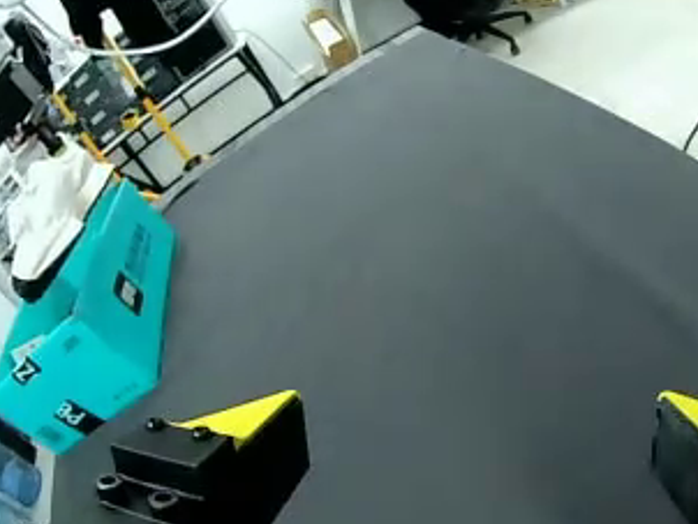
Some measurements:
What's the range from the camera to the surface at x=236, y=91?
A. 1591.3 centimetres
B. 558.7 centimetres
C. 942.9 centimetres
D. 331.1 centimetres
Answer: D
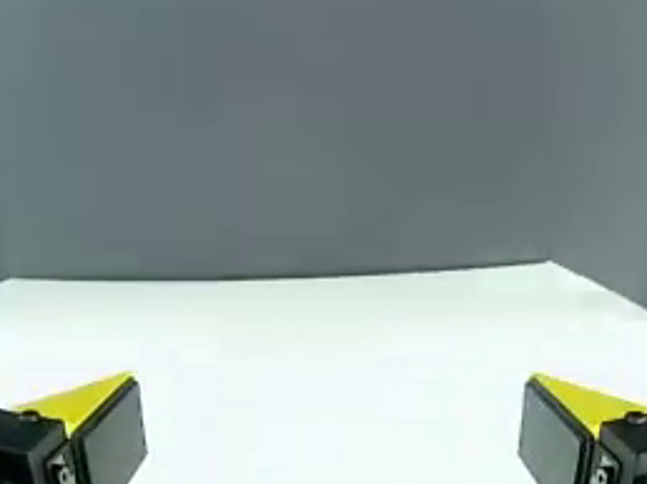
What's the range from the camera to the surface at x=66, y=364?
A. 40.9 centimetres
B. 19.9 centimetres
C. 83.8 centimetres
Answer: B
